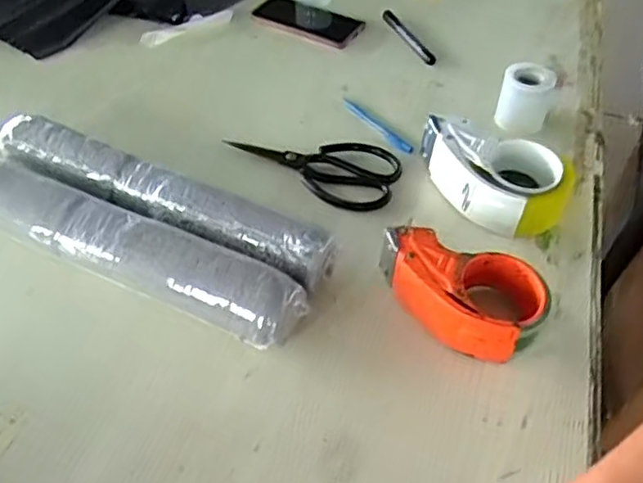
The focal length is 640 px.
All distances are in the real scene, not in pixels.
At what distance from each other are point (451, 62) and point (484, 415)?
0.494m

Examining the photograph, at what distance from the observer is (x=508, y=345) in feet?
1.785

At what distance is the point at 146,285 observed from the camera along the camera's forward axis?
0.585 metres

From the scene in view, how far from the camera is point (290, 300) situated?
0.557 meters

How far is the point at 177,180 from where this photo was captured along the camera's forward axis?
62.7 cm

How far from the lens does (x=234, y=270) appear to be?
0.558m

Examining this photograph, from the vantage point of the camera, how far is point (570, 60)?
2.799 feet

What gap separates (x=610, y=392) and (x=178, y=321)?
3.156 ft

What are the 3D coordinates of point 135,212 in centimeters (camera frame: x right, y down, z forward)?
(-18.2, -2.8, 62.7)

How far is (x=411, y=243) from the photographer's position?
1.935ft

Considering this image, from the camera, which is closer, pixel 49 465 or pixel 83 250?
pixel 49 465

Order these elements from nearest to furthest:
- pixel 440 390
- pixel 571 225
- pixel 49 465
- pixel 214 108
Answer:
1. pixel 49 465
2. pixel 440 390
3. pixel 571 225
4. pixel 214 108

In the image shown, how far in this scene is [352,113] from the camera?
30.53 inches

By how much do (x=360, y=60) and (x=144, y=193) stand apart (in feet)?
1.202

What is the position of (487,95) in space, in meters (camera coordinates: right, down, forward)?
(0.209, -0.184, 0.808)

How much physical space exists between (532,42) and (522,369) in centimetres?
49.3

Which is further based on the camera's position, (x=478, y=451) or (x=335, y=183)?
(x=335, y=183)

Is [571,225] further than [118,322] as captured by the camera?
Yes

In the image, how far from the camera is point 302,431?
21.06 inches

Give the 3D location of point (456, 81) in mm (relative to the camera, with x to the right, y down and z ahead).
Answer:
(174, -207, 831)

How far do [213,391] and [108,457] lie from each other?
0.097 meters

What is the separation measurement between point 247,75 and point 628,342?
844 millimetres

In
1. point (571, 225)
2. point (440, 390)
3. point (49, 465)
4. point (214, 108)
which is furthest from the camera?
point (214, 108)
